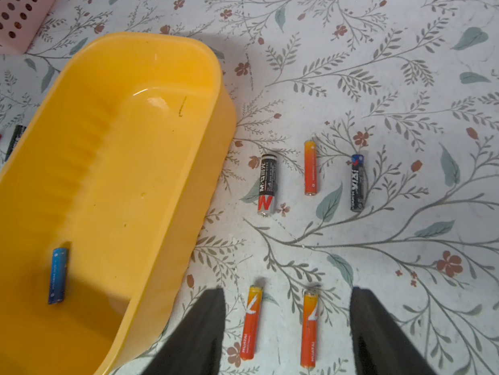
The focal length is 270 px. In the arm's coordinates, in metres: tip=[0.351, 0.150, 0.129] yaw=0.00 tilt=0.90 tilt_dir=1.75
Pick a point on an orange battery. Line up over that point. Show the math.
Orange battery: at (309, 167)
Spot straight below the gripper: (323, 293)
Offset right in the picture ≈ -0.006 m
Offset up in the picture ≈ 0.089 m
Picture right, in the arm's axes = (cos(yaw), sin(yaw)) = (cos(0.00), sin(0.00)) = (1.000, 0.000)
Picture up, in the arm's axes = (-sin(yaw), cos(yaw)) = (0.000, 1.000)
Move = offset right × picture right + offset up × picture up = -0.006 × (1.000, 0.000) + 0.089 × (0.000, 1.000) = (-0.006, 0.089) m
New position = tip + move = (0.351, 0.150) + (-0.006, 0.089) = (0.345, 0.239) m
Length of the move = √((-0.006)² + 0.089²) = 0.089 m
Lined up to begin with (within 0.02 m)? 0.089 ≥ 0.02, so no
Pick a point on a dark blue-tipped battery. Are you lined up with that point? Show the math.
Dark blue-tipped battery: at (358, 182)
Spot straight below the gripper: (323, 293)
Offset right in the picture ≈ 0.033 m
Offset up in the picture ≈ 0.074 m
Picture right, in the arm's axes = (cos(yaw), sin(yaw)) = (cos(0.00), sin(0.00)) = (1.000, 0.000)
Picture up, in the arm's axes = (-sin(yaw), cos(yaw)) = (0.000, 1.000)
Move = offset right × picture right + offset up × picture up = 0.033 × (1.000, 0.000) + 0.074 × (0.000, 1.000) = (0.033, 0.074) m
New position = tip + move = (0.351, 0.150) + (0.033, 0.074) = (0.384, 0.224) m
Length of the move = √(0.033² + 0.074²) = 0.081 m
Lined up (within 0.02 m)? 0.081 ≥ 0.02, so no
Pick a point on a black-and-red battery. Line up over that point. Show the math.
Black-and-red battery: at (266, 184)
Spot straight below the gripper: (323, 293)
Offset right in the picture ≈ -0.041 m
Offset up in the picture ≈ 0.076 m
Picture right, in the arm's axes = (cos(yaw), sin(yaw)) = (cos(0.00), sin(0.00)) = (1.000, 0.000)
Picture up, in the arm's axes = (-sin(yaw), cos(yaw)) = (0.000, 1.000)
Move = offset right × picture right + offset up × picture up = -0.041 × (1.000, 0.000) + 0.076 × (0.000, 1.000) = (-0.041, 0.076) m
New position = tip + move = (0.351, 0.150) + (-0.041, 0.076) = (0.310, 0.226) m
Length of the move = √((-0.041)² + 0.076²) = 0.086 m
Lined up to begin with (within 0.02 m)? 0.086 ≥ 0.02, so no
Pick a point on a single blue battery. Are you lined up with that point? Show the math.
Single blue battery: at (58, 274)
Spot straight below the gripper: (323, 293)
Offset right in the picture ≈ -0.233 m
Offset up in the picture ≈ 0.011 m
Picture right, in the arm's axes = (cos(yaw), sin(yaw)) = (cos(0.00), sin(0.00)) = (1.000, 0.000)
Picture up, in the arm's axes = (-sin(yaw), cos(yaw)) = (0.000, 1.000)
Move = offset right × picture right + offset up × picture up = -0.233 × (1.000, 0.000) + 0.011 × (0.000, 1.000) = (-0.233, 0.011) m
New position = tip + move = (0.351, 0.150) + (-0.233, 0.011) = (0.118, 0.161) m
Length of the move = √((-0.233)² + 0.011²) = 0.233 m
Lined up (within 0.02 m)? 0.233 ≥ 0.02, so no
